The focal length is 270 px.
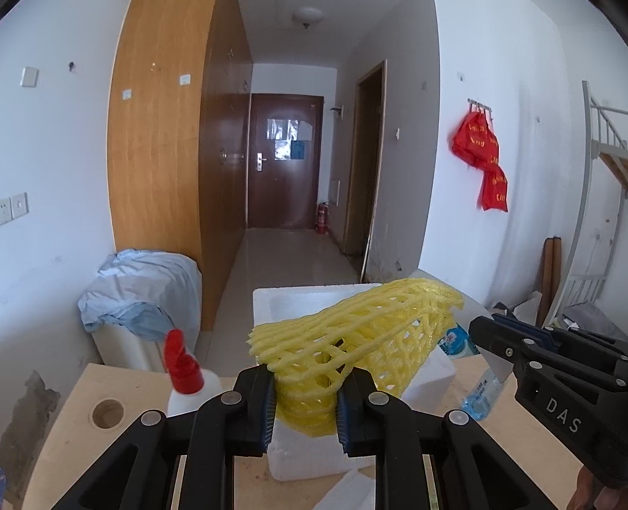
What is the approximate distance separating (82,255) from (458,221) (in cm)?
210.4

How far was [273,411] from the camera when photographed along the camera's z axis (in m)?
0.080

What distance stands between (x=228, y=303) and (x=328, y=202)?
7.770ft

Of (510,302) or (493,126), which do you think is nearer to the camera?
(493,126)

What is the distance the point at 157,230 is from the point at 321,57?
3.117 meters

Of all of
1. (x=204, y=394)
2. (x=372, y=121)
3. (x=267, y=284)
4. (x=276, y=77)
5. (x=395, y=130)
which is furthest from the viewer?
(x=276, y=77)

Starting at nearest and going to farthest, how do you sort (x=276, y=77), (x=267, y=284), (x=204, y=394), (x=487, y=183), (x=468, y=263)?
(x=204, y=394) < (x=487, y=183) < (x=468, y=263) < (x=267, y=284) < (x=276, y=77)

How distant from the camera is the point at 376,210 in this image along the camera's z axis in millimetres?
2183

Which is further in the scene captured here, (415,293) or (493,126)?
(493,126)

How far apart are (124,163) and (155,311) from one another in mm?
876

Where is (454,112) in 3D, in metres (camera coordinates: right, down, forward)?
(0.800, -0.828, 1.209)

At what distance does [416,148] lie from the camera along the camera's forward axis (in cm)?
149.1

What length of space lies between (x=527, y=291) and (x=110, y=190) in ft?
10.496

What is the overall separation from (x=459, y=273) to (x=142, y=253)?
6.477 ft

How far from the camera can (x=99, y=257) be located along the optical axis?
112.2cm

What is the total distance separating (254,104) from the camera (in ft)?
10.809

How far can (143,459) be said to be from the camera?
1.60 inches

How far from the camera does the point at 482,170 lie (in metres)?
1.341

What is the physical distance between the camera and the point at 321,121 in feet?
11.547

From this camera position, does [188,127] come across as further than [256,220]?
No

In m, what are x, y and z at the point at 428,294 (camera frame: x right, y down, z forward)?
(0.055, 0.018, 0.118)

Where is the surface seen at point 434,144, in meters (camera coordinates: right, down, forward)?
(0.679, -0.636, 1.309)

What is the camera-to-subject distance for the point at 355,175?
8.982 ft
